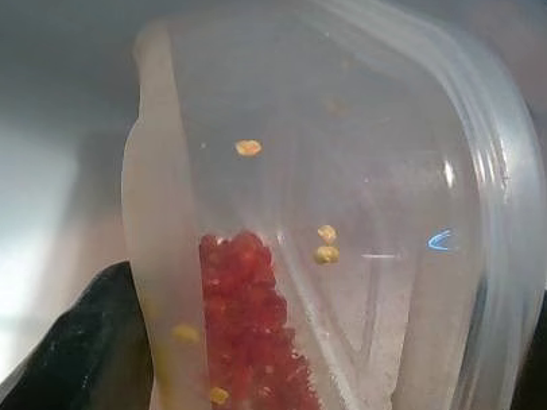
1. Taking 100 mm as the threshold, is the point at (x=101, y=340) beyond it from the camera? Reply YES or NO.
NO
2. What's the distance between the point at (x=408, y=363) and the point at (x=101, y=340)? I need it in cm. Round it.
Around 5 cm.
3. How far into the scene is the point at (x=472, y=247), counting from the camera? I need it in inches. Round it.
Around 3 in.
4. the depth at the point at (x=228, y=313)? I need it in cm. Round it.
9 cm.
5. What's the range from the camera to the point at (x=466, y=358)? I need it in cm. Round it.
8 cm or so.
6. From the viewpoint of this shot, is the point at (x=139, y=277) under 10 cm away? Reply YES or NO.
YES
